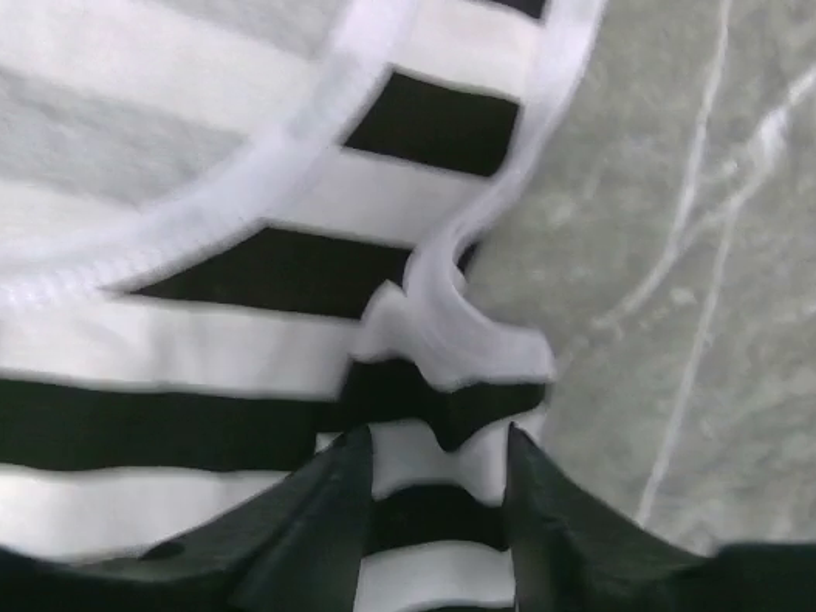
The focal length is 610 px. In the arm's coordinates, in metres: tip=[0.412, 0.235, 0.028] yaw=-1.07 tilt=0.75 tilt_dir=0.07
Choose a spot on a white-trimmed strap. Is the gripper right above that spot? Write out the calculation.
White-trimmed strap: at (462, 335)
Going straight down, the gripper lands at: (425, 433)
Gap right in the picture ~ 0.009 m
Gap up in the picture ~ 0.025 m
Picture right, in the arm's axes = (cos(yaw), sin(yaw)) = (cos(-1.07), sin(-1.07)) = (0.480, -0.877)
Picture up, in the arm's axes = (-sin(yaw), cos(yaw)) = (0.877, 0.480)
Move = gap right * picture right + gap up * picture up = 0.009 * (0.480, -0.877) + 0.025 * (0.877, 0.480) = (0.026, 0.004) m
Goal = tip + move = (0.412, 0.235) + (0.026, 0.004) = (0.438, 0.239) m
Distance to move = sqrt(0.026**2 + 0.004**2) = 0.026 m
Lined up (within 0.02 m)? 0.026 >= 0.02, so no
